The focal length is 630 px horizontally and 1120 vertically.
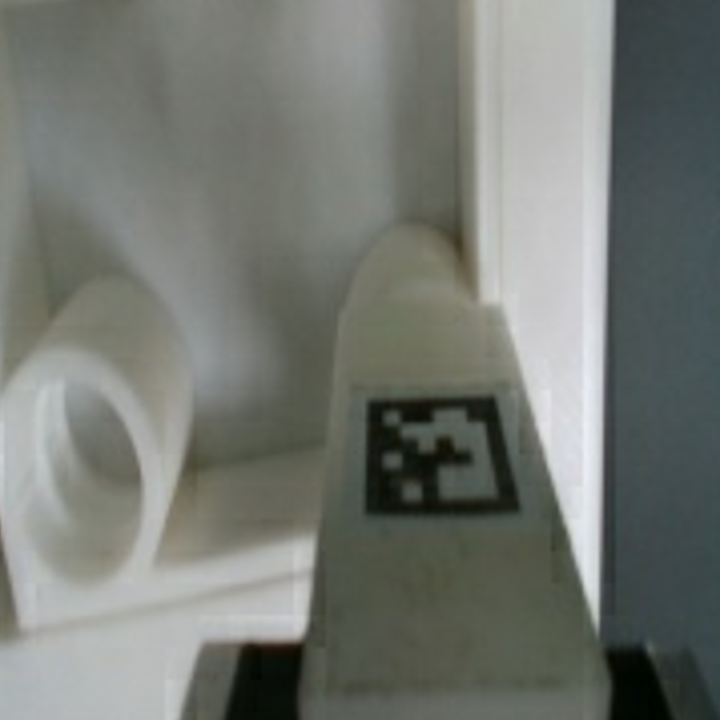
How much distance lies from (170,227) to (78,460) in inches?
1.52

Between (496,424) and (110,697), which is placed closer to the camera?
(496,424)

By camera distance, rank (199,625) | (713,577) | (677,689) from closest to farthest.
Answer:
(677,689) < (199,625) < (713,577)

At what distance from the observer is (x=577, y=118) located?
4.60 inches

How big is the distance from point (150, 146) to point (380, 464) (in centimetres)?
8.7

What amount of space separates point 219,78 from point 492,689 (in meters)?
0.11

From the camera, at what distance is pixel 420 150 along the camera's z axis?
14.6cm

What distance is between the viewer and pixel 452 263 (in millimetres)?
139

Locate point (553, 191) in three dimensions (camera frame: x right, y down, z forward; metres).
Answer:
(0.037, -0.018, 0.120)

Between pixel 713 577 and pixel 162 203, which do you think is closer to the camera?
pixel 162 203

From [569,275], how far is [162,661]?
0.10 meters

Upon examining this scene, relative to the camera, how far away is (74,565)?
5.54 inches

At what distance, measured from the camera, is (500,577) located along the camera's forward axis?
0.07 m

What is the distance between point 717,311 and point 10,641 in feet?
0.56

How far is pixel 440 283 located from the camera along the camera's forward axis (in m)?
0.13

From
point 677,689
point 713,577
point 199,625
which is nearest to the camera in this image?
point 677,689

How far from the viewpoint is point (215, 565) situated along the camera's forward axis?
0.14 m

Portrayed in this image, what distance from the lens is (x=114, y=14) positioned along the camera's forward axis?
0.462ft

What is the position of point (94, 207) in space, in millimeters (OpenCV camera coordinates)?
(-60, -20, 149)

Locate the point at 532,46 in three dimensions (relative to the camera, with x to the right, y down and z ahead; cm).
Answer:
(3.2, -3.2, 11.5)

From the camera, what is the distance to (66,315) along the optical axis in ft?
0.47

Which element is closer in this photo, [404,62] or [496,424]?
[496,424]
